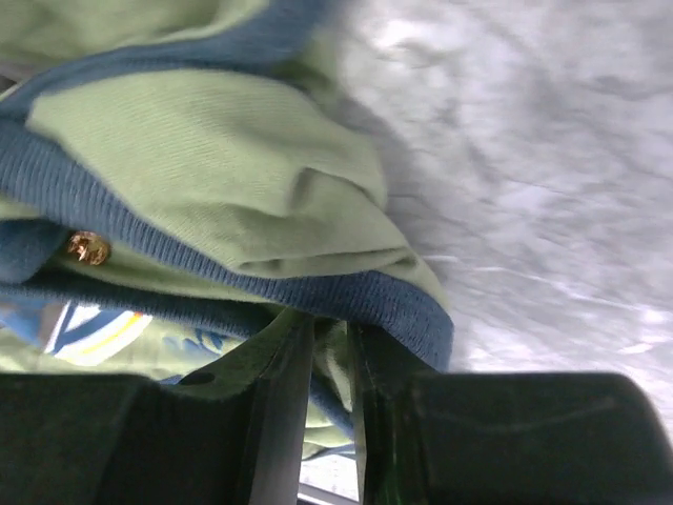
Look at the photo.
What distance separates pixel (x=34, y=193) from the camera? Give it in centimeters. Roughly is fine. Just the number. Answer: 9
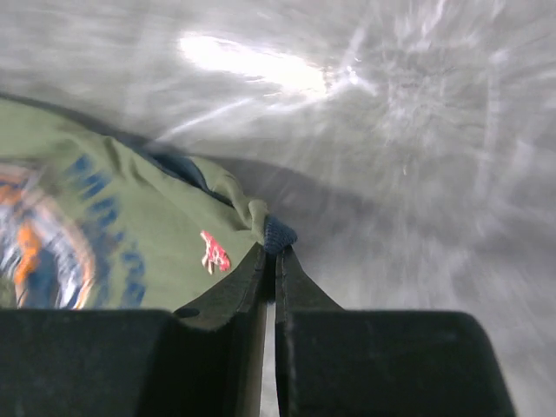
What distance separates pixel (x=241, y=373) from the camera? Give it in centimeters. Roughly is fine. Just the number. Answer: 6
